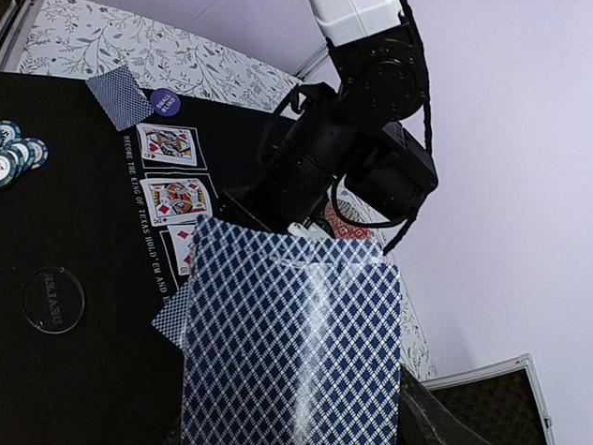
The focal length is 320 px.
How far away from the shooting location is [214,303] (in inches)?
2.76

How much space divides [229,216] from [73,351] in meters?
0.18

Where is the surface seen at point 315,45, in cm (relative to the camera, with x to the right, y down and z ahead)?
(5.1, -48.3, 77.9)

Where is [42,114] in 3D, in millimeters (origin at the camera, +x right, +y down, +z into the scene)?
(-286, -120, 266)

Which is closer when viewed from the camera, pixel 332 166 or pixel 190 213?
pixel 332 166

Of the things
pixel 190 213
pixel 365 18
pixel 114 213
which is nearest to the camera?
pixel 365 18

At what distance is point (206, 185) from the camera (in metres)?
0.40

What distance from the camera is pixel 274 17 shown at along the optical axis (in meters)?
0.66

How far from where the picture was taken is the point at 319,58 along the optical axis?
0.81 m

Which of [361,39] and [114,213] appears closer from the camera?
[361,39]

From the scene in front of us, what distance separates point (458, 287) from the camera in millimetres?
583

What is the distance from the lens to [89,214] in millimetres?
277

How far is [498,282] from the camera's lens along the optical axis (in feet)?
1.73

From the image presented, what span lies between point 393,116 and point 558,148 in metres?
0.49

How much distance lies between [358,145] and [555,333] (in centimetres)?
54.8

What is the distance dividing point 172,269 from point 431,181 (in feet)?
0.88

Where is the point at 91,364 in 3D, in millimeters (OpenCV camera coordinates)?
(-176, 122, 216)

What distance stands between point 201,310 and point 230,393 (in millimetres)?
20

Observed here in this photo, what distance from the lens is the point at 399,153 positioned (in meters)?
0.24

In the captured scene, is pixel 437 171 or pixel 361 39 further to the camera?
pixel 437 171

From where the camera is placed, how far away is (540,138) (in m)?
0.47

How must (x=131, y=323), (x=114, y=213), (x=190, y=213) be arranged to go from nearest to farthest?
(x=131, y=323), (x=114, y=213), (x=190, y=213)

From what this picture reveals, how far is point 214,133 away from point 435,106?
47.1 centimetres
